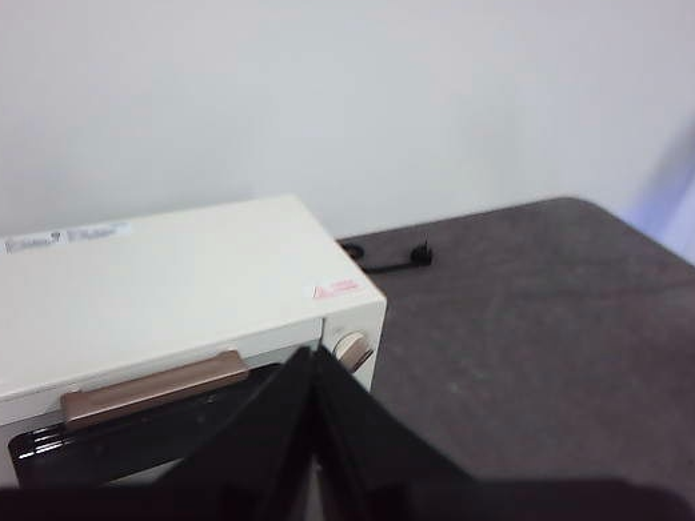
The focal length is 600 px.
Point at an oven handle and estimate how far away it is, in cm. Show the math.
Pixel: (110, 403)
Edge pixels: (63, 413), (245, 365)
Size in the image = sqrt((245 - 63)^2 + (413 - 365)^2) = 188 px
Real size ≈ 13.2 cm
Distance from the camera = focal length * real size / size in the image = 600 * 13.2 / 188 = 42.1 cm
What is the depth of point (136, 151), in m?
0.760
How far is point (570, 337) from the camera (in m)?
0.831
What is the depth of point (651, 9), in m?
1.010
